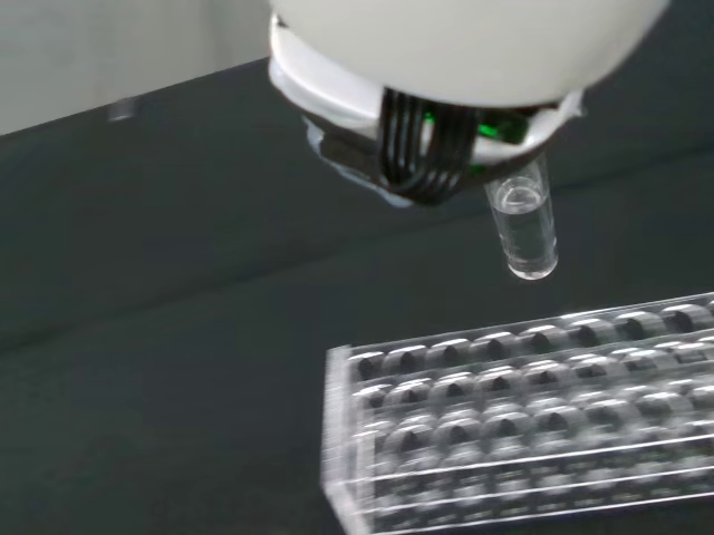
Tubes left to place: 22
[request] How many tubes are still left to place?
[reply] There are 22 tubes left to place.
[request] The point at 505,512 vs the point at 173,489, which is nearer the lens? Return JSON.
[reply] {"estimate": "point at 505,512"}
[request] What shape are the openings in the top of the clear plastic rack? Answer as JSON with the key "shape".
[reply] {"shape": "round"}
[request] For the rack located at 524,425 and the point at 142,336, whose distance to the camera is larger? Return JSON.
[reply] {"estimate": "point at 142,336"}
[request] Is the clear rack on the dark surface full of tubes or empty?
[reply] The rack looks empty.
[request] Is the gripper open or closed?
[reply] Closed on a tube
